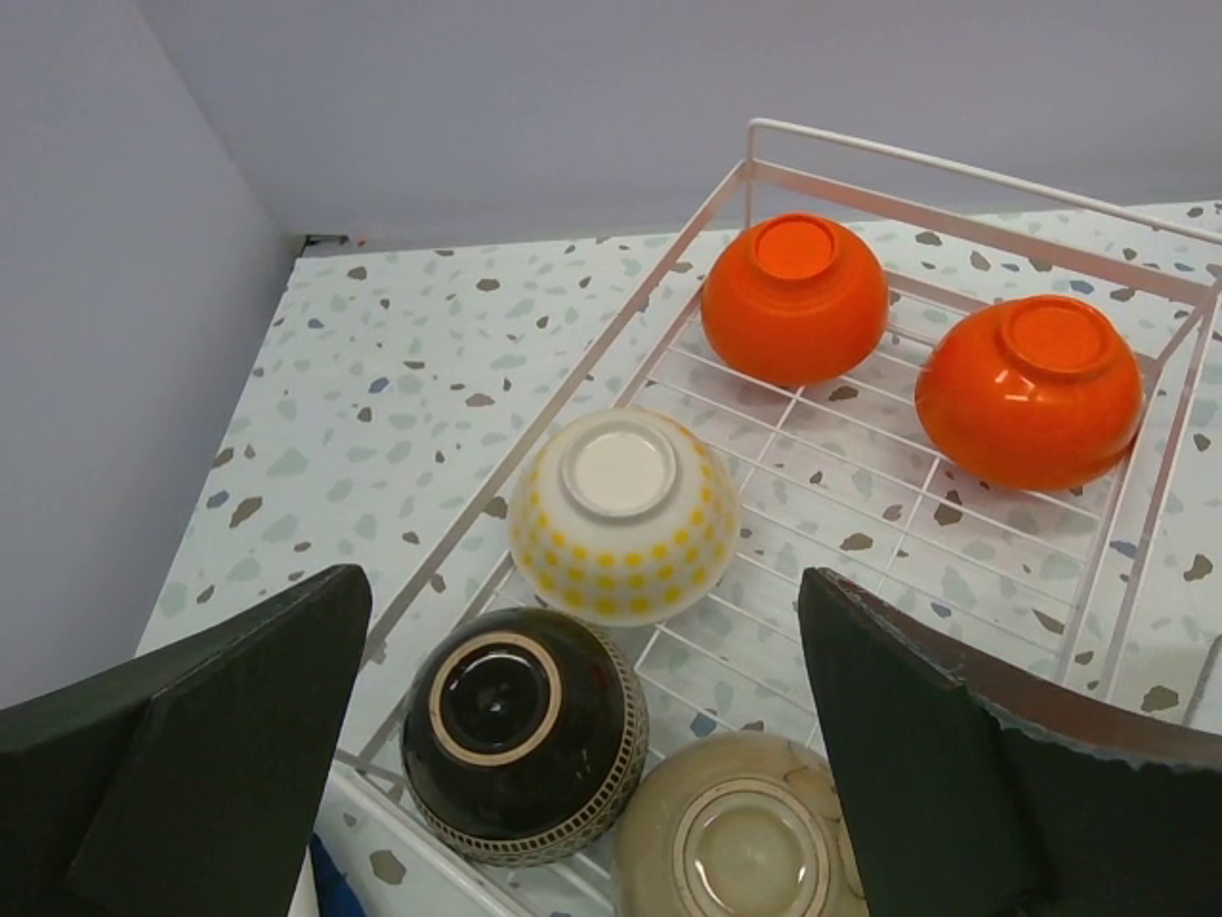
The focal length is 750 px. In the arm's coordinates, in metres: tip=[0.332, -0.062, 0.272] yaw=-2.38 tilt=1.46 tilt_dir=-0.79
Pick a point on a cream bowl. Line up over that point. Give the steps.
Cream bowl: at (625, 505)
Where the gripper would land: (657, 779)
Error right in the image ~ -0.009 m
Error up in the image ~ 0.114 m
Image right, in the arm's axes = (cos(yaw), sin(yaw)) = (cos(-2.38), sin(-2.38)) = (-0.724, -0.690)
Image up, in the arm's axes = (-sin(yaw), cos(yaw)) = (0.690, -0.724)
Move = error right * image right + error up * image up = -0.009 * (-0.724, -0.690) + 0.114 * (0.690, -0.724) = (0.085, -0.076) m
New position = tip + move = (0.332, -0.062) + (0.085, -0.076) = (0.417, -0.138) m
Distance to move = sqrt(0.085**2 + (-0.076)**2) = 0.114 m
Already lined up (within 0.02 m)? 0.114 >= 0.02, so no
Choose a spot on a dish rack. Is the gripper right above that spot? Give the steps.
Dish rack: at (846, 488)
Where the gripper would land: (657, 779)
Error right in the image ~ 0.111 m
Error up in the image ~ 0.179 m
Image right, in the arm's axes = (cos(yaw), sin(yaw)) = (cos(-2.38), sin(-2.38)) = (-0.724, -0.690)
Image up, in the arm's axes = (-sin(yaw), cos(yaw)) = (0.690, -0.724)
Move = error right * image right + error up * image up = 0.111 * (-0.724, -0.690) + 0.179 * (0.690, -0.724) = (0.043, -0.206) m
New position = tip + move = (0.332, -0.062) + (0.043, -0.206) = (0.375, -0.268) m
Distance to move = sqrt(0.043**2 + (-0.206)**2) = 0.210 m
Lined up (within 0.02 m)? 0.210 >= 0.02, so no
